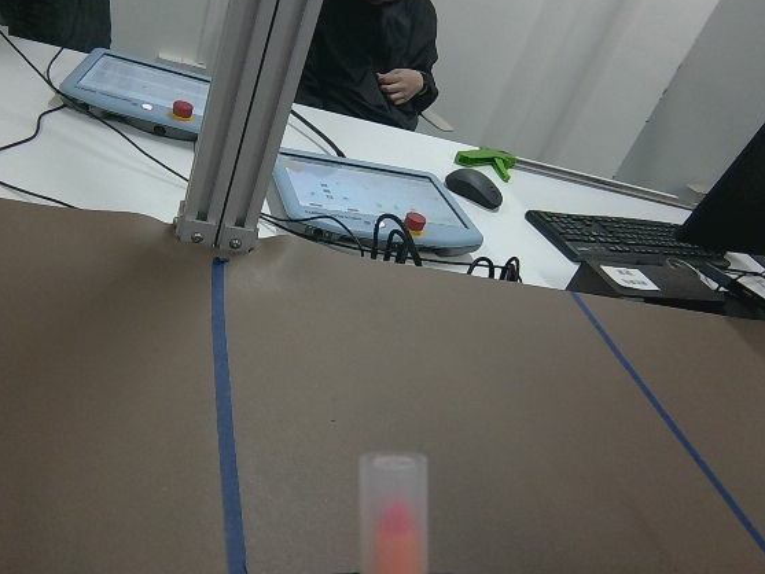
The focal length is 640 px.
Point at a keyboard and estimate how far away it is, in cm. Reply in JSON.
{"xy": [583, 238], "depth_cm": 110.1}
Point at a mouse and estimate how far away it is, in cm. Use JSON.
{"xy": [466, 183], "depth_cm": 112.5}
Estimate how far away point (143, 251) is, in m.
0.518
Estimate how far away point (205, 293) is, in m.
0.502
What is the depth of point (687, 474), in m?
0.513
